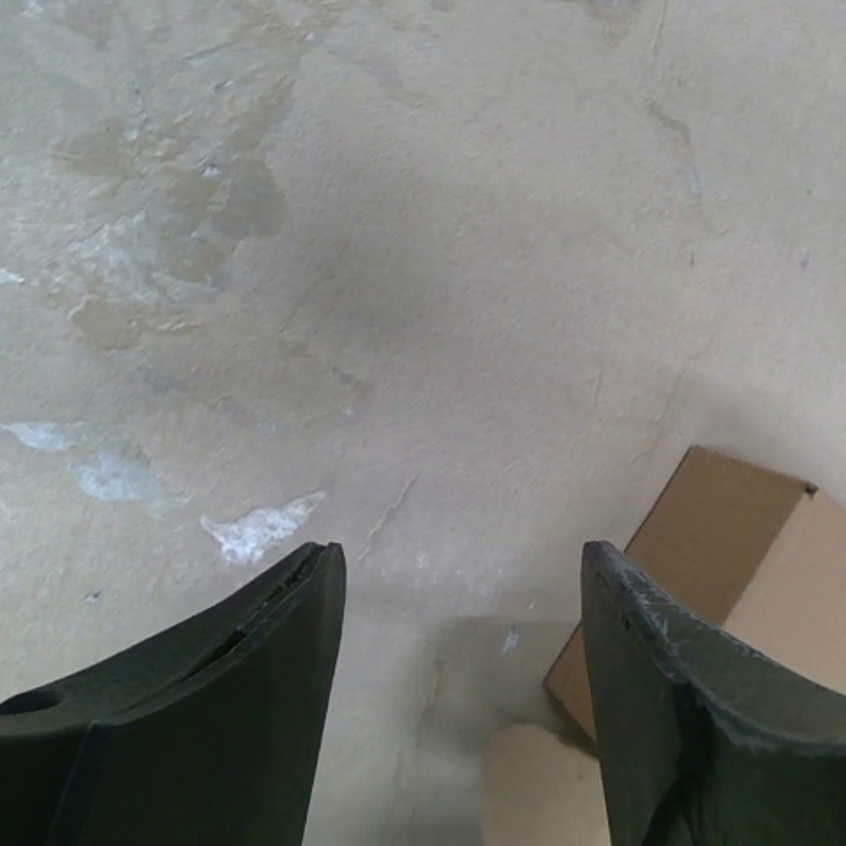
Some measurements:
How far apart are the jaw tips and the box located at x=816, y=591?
123 millimetres
